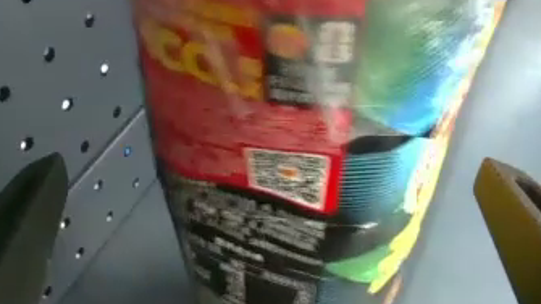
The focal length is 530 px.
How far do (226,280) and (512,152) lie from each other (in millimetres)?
247

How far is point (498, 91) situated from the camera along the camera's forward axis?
1.190 ft

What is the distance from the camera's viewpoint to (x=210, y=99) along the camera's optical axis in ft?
0.290

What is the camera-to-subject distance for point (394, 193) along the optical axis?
0.100 m

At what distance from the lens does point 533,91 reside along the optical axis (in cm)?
36.2

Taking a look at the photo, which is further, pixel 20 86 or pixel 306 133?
pixel 20 86

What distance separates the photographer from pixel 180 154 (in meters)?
0.105

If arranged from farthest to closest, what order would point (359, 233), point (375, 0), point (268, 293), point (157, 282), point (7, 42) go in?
point (157, 282) > point (7, 42) > point (268, 293) > point (359, 233) > point (375, 0)

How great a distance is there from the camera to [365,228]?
0.344 feet

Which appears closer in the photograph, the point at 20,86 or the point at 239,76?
the point at 239,76

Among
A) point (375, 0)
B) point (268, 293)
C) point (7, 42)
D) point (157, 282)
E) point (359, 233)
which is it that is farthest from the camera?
point (157, 282)

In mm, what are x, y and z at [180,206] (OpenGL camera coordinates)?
(-21, -13, -120)

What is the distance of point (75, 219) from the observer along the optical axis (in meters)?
0.249

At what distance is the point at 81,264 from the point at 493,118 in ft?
0.857

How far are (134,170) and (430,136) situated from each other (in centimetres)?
22.0

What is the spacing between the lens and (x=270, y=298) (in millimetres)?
128

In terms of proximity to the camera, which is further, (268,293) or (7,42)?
(7,42)

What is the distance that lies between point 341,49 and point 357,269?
0.057 metres

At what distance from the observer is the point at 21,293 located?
9.5 cm

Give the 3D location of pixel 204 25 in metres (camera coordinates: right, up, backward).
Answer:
(-0.010, 0.018, -0.078)

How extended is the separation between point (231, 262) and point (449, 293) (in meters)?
0.169

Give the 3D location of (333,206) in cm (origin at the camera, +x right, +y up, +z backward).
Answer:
(1.2, -1.0, -10.0)

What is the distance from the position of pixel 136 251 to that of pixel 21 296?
0.185m
